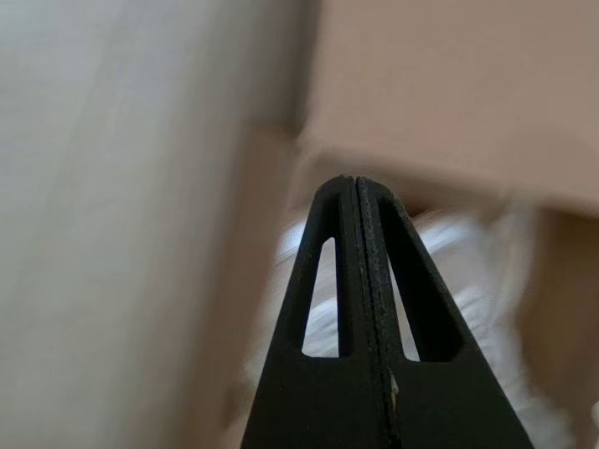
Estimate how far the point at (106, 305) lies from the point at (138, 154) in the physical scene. 11.7 cm
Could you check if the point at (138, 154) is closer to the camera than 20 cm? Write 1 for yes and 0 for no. 0
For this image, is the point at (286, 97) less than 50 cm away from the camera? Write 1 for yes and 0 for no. 1
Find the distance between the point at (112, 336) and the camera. 41.6 cm
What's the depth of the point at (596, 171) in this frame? 34.5 cm
